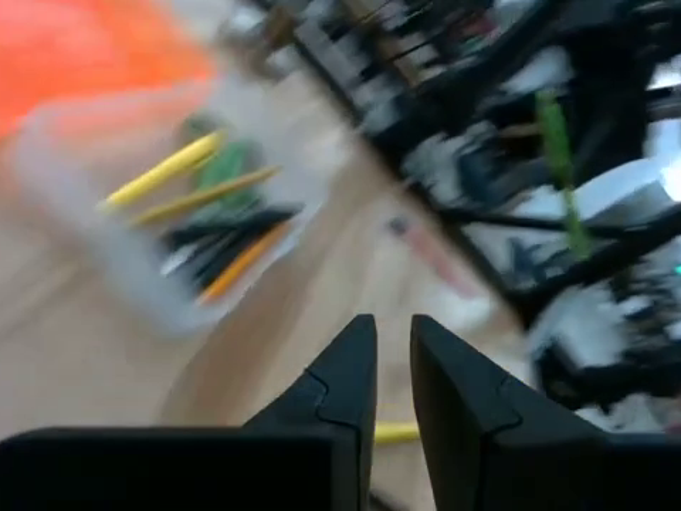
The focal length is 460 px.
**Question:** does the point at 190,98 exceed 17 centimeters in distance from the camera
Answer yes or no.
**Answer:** yes

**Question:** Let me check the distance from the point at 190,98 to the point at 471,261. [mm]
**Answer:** 553 millimeters

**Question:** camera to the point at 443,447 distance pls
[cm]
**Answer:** 7.9 centimeters

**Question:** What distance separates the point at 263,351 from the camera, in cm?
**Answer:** 29.6 centimeters

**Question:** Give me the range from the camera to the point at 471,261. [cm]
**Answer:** 77.3 centimeters

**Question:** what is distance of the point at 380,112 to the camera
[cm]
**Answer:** 73.4 centimeters

